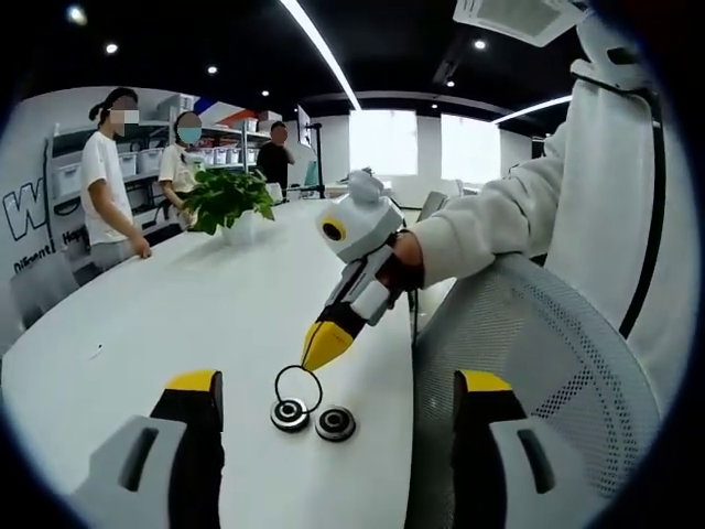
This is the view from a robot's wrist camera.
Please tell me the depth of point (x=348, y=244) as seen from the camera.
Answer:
22.9 centimeters
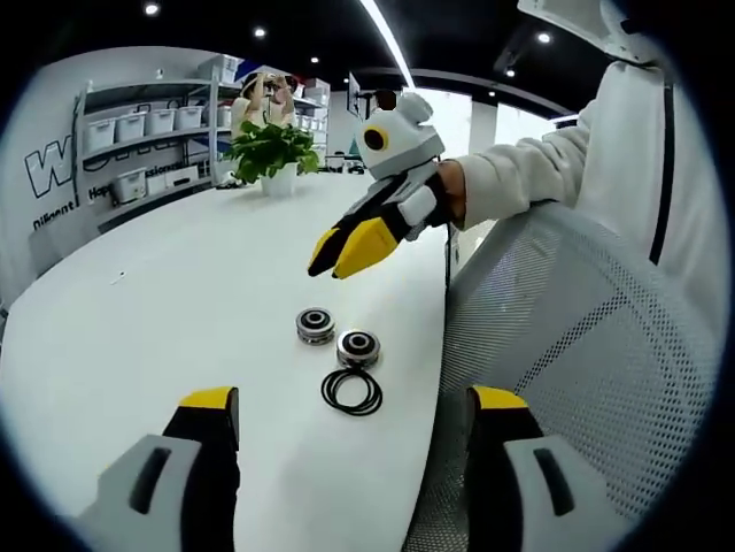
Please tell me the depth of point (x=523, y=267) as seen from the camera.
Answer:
23.5 centimeters
